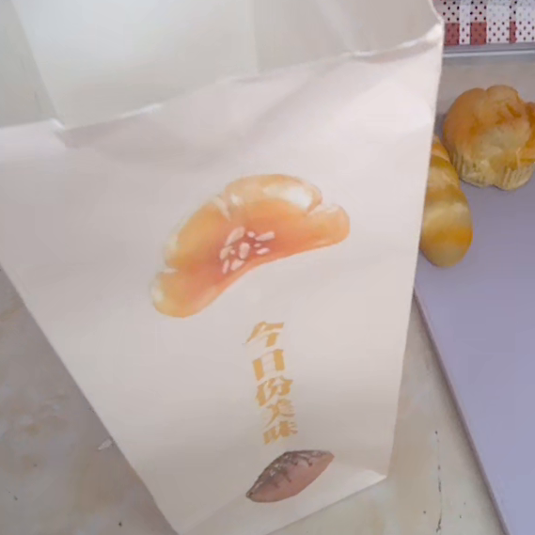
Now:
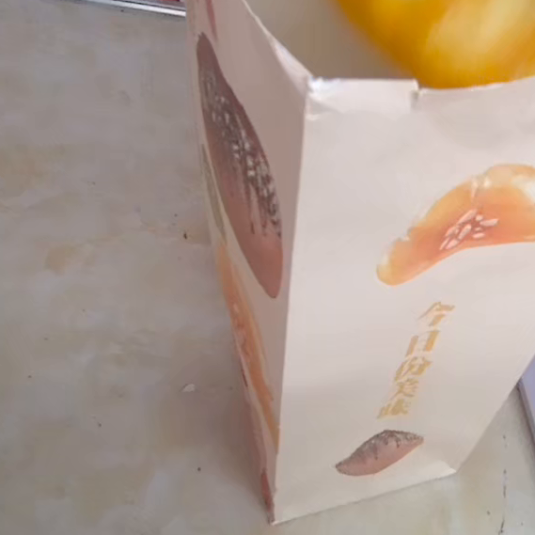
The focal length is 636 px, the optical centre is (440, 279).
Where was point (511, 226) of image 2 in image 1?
[294, 235]
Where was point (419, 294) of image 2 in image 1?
[230, 319]
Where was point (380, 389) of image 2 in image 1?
[247, 417]
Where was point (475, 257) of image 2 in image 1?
[272, 272]
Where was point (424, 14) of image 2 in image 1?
moved
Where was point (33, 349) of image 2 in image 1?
out of view
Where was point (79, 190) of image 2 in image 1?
out of view
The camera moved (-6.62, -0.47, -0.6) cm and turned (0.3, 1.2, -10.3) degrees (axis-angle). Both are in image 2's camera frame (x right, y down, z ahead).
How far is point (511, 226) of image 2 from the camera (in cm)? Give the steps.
Same point in image 1: (294, 235)
Lens distortion: small
Without the rotation = (294, 235) rotated by (-0.3, -1.2, 10.3) degrees = (290, 211)
Shift in x = 290 - 511 = -221 px
Pixels from centre = 290 - 440 = -150 px
Depth = (focal length * move right - pixels from centre * move ahead) / shift = (636 * (-6.62) - (-150) * (-0.6)) / (-221) = (-4210.32 - 90) / (-221) = -4300.32 / (-221) = 19.5 cm
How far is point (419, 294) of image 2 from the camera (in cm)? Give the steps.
Same point in image 1: (230, 319)
Lens distortion: small
Without the rotation = (230, 319) rotated by (-0.3, -1.2, 10.3) degrees = (211, 283)
Shift in x = 211 - 419 = -208 px
Pixels from centre = 211 - 440 = -229 px
Depth = (focal length * move right - pixels from centre * move ahead) / shift = (636 * (-6.62) - (-229) * (-0.6)) / (-208) = (-4210.32 - 137.4) / (-208) = -4347.72 / (-208) = 20.9 cm
